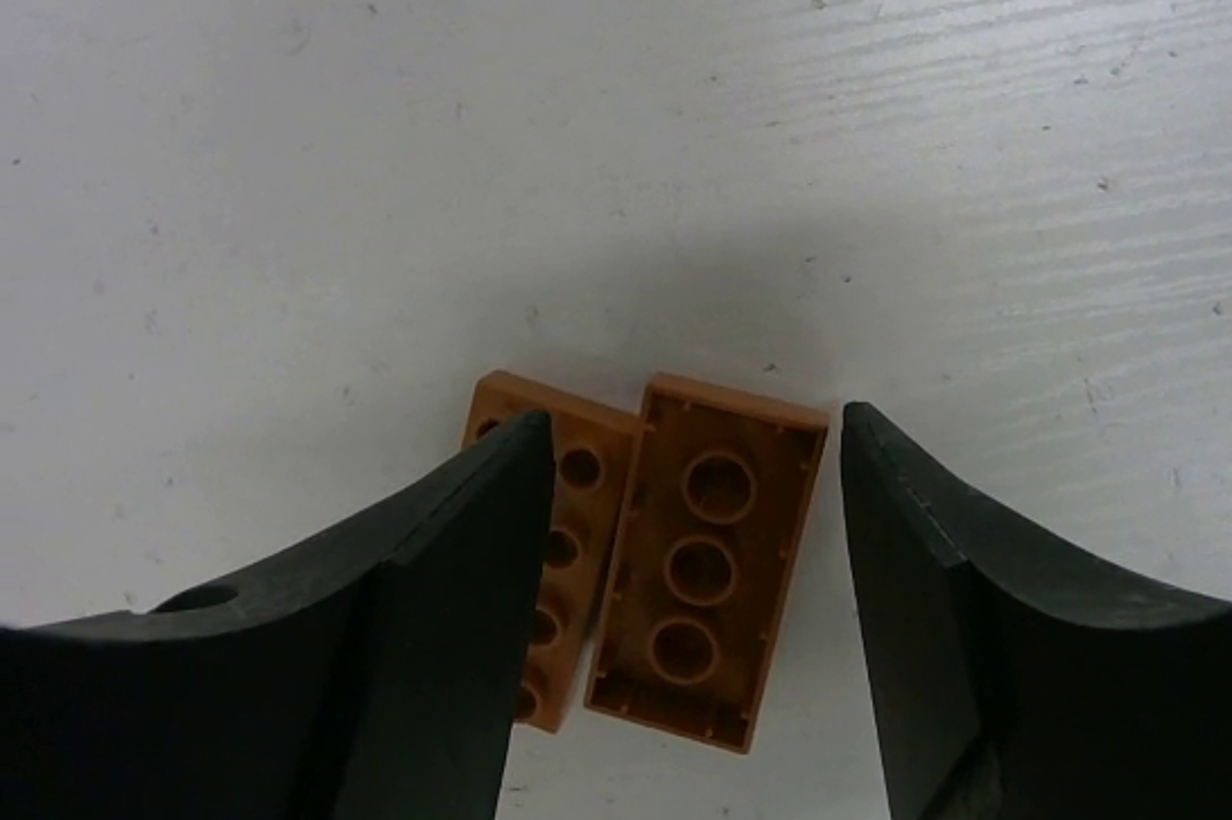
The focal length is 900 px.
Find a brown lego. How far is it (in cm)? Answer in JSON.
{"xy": [726, 461], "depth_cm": 15.3}
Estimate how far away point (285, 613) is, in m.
0.07
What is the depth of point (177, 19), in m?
0.17
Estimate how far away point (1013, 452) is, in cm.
15.8
